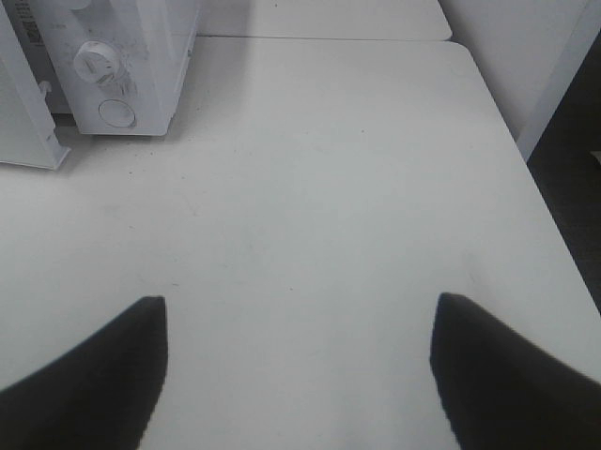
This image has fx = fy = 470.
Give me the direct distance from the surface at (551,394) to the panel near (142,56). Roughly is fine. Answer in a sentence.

A string stretched from the surface at (551,394) to the panel near (142,56) would measure 45 centimetres.

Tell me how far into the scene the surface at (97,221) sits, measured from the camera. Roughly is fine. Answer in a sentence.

Seen from the camera, the surface at (97,221) lies at a depth of 45 centimetres.

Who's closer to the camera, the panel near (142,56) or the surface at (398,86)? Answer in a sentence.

Of the surface at (398,86) and the panel near (142,56), the one nearer the lens is the panel near (142,56).

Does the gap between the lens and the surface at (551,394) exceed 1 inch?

Yes

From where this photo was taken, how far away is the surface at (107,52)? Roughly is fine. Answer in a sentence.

The z-distance from the camera to the surface at (107,52) is 43 centimetres.

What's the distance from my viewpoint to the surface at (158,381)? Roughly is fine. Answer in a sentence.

The surface at (158,381) has a depth from the camera of 11 centimetres.

